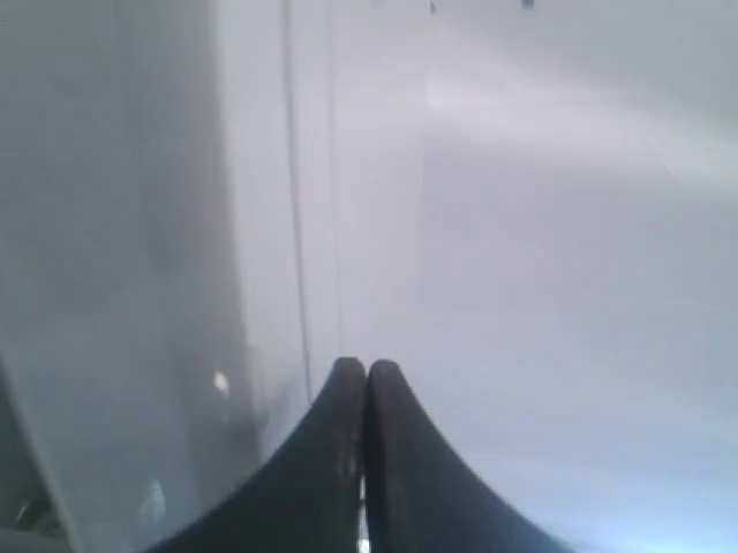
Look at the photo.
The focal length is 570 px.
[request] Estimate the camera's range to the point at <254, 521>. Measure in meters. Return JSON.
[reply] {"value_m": 0.064}
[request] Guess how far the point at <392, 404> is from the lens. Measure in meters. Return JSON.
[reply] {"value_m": 0.097}
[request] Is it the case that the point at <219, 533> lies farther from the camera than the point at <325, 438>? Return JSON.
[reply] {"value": false}
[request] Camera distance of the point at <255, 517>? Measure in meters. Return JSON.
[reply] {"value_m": 0.065}
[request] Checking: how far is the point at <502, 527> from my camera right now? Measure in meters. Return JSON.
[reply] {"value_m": 0.065}
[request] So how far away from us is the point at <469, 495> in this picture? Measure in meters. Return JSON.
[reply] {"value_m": 0.072}
